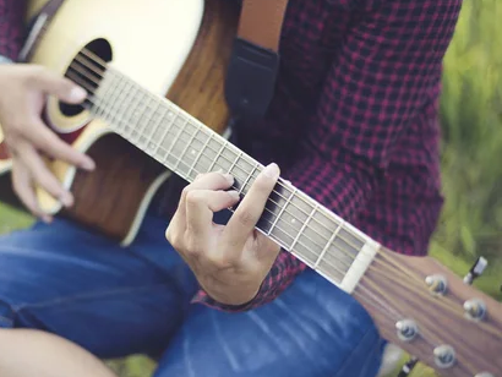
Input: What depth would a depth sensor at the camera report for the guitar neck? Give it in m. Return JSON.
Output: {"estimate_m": 1.38}
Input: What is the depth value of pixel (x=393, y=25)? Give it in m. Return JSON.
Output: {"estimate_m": 1.39}
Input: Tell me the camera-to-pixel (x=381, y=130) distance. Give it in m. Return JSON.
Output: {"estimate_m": 1.46}
